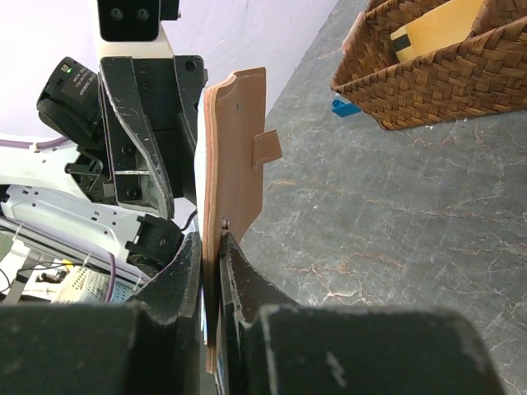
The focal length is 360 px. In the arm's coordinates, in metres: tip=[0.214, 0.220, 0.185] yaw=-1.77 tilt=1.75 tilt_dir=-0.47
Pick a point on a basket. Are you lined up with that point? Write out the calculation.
Basket: pixel (497, 73)
Going straight down, the gripper lands at: (474, 373)
Gap right in the picture ≈ 0.135 m
Gap up in the picture ≈ 0.119 m
Picture right, in the arm's axes = (cos(yaw), sin(yaw)) = (cos(-1.77), sin(-1.77)) = (-0.198, -0.980)
Picture up, in the arm's axes = (-sin(yaw), cos(yaw)) = (0.980, -0.198)
Move = gap right × picture right + gap up × picture up = 0.135 × (-0.198, -0.980) + 0.119 × (0.980, -0.198) = (0.090, -0.156) m
Goal = tip + move = (0.214, 0.220) + (0.090, -0.156) = (0.304, 0.064) m
Distance to move = √(0.090² + (-0.156)²) = 0.180 m
Lined up (within 0.02 m)? 0.180 ≥ 0.02, so no
